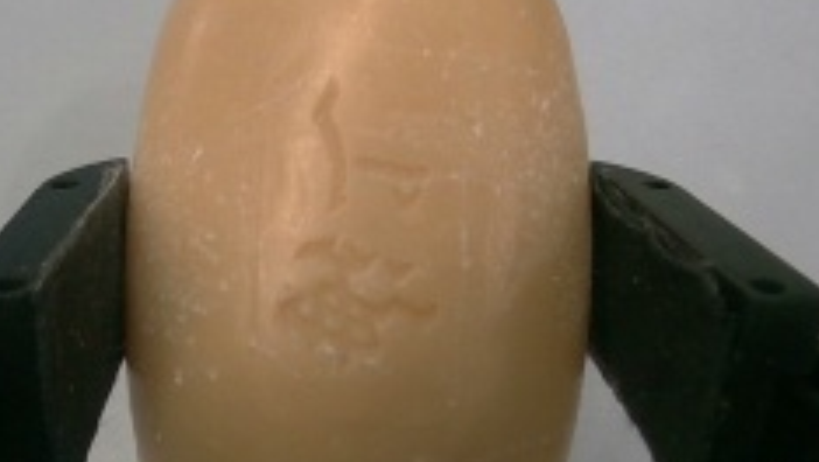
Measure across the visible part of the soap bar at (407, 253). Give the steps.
Physical span ≈ 5.7 cm
Opposite edges: (127, 253), (586, 253)
Span in pixels = 586 − 127 = 459 px
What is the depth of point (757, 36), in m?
0.155
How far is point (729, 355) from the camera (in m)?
0.073
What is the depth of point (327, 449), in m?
0.083
